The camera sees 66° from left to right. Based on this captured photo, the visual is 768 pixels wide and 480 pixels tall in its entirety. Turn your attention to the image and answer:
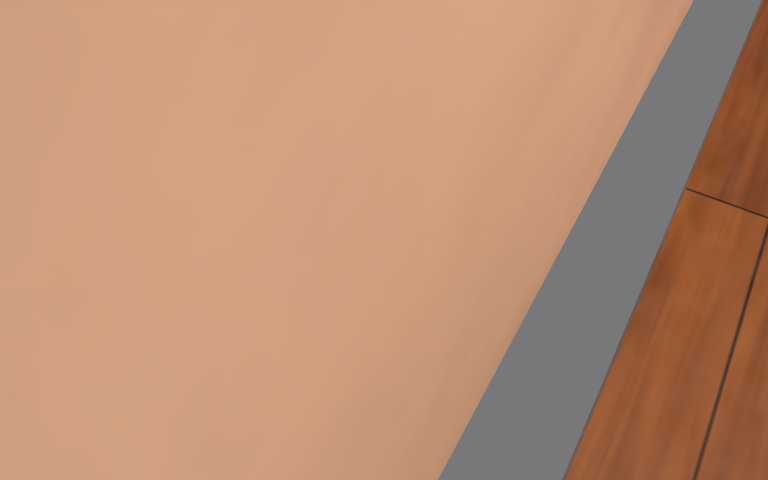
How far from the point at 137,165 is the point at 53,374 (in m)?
0.039

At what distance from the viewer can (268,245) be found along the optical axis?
14.6cm

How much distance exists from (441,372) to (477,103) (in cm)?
24.1

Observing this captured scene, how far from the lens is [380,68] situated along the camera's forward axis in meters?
0.160

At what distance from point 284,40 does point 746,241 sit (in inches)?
38.38

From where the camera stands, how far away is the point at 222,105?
11.1 centimetres

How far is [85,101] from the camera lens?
8.5 centimetres

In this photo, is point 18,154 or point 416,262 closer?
point 18,154

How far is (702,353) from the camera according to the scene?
800mm

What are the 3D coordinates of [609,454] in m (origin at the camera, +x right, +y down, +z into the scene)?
(0.275, 0.261, 0.725)

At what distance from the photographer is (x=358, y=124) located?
16.2 centimetres

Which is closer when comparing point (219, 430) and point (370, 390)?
point (219, 430)

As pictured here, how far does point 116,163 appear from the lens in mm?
95

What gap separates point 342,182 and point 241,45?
0.063m

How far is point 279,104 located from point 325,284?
0.241 ft

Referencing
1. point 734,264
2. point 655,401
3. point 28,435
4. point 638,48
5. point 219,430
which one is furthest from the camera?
point 734,264

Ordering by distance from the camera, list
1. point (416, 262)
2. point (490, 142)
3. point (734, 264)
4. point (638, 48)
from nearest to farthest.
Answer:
point (416, 262) → point (490, 142) → point (638, 48) → point (734, 264)

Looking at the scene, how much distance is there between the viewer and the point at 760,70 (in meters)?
1.148

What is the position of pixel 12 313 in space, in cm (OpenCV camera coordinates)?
(-5.6, 1.1, 8.9)

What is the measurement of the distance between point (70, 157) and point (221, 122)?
0.103 feet

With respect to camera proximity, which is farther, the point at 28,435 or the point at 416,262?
the point at 416,262

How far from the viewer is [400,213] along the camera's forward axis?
219 millimetres

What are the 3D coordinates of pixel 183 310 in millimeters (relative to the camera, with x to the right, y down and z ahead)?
(-43, 15, 126)
